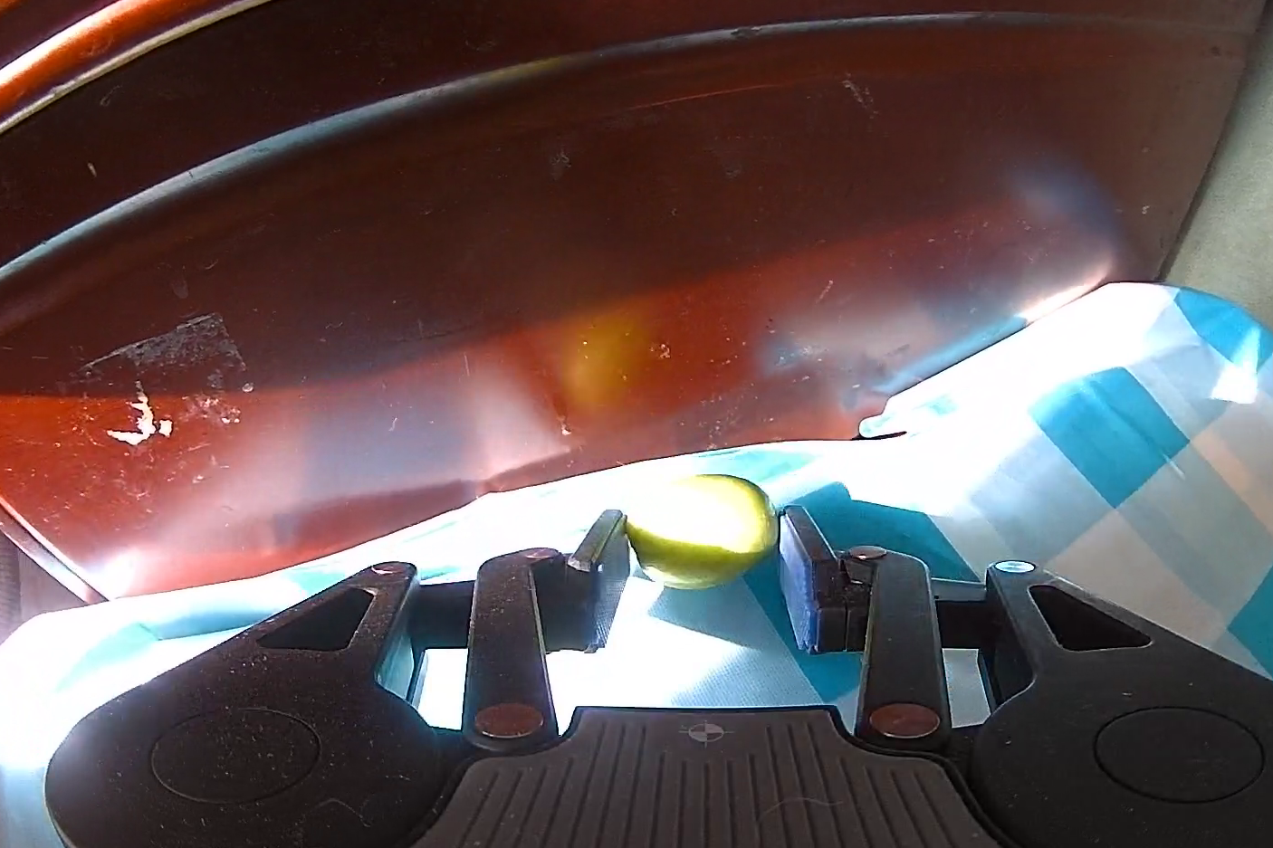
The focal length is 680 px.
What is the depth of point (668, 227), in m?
0.126
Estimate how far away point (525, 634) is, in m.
0.077
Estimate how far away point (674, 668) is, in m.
0.149
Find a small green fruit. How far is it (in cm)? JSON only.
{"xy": [703, 529], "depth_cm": 13.9}
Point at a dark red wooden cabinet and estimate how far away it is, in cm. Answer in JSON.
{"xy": [617, 142], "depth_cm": 10.7}
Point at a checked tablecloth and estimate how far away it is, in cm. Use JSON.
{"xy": [1160, 461], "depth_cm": 19.5}
